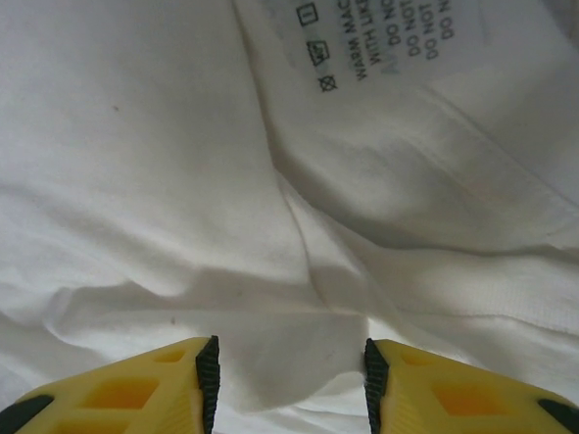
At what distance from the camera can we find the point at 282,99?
0.263 feet

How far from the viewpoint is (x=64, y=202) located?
123mm

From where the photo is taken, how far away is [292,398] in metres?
0.124

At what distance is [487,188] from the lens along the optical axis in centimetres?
8.0

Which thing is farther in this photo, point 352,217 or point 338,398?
point 338,398

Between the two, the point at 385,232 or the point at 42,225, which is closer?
the point at 385,232

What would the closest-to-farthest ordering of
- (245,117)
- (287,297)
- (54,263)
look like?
(245,117), (287,297), (54,263)

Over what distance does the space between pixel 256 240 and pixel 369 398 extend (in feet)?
0.159

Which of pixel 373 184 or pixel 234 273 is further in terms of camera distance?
pixel 234 273

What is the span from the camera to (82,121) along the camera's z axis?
0.329 feet

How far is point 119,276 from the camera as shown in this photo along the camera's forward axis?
139 mm

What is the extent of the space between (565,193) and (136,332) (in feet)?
0.456

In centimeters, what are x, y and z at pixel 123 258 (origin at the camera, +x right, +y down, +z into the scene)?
(-5.8, 1.5, 13.5)

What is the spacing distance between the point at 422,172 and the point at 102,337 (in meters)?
0.136

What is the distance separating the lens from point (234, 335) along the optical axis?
0.128 metres

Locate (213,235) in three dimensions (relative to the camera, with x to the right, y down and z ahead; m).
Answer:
(-0.022, 0.005, 0.112)

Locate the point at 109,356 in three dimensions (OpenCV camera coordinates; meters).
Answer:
(-0.077, 0.059, 0.162)

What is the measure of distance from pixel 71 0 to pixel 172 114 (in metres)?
0.030

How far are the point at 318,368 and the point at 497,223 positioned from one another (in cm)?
6.8

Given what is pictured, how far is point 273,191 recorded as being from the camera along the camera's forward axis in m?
0.096

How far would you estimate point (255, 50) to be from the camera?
7.5cm

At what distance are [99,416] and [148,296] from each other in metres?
0.084

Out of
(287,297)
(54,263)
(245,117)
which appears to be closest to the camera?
(245,117)
